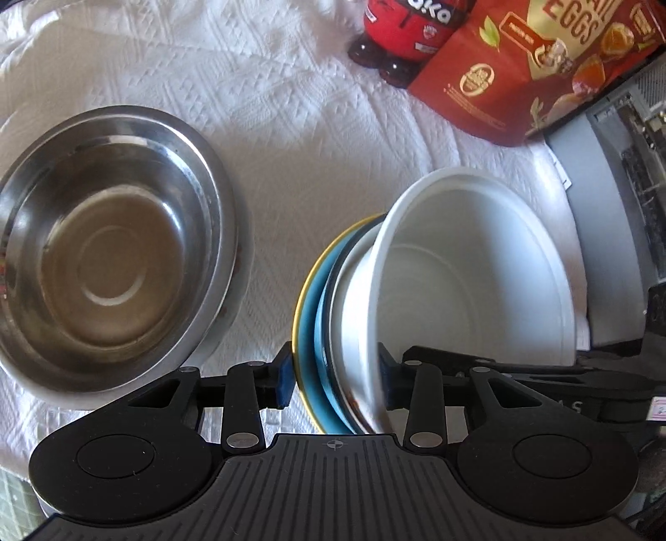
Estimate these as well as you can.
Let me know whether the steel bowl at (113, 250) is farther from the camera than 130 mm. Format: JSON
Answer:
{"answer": true}
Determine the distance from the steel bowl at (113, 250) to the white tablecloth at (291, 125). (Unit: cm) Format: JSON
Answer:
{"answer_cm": 17.5}
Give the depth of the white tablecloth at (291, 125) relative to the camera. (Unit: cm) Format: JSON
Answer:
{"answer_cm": 24.5}
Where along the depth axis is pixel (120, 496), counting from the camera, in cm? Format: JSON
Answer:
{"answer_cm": 3.6}
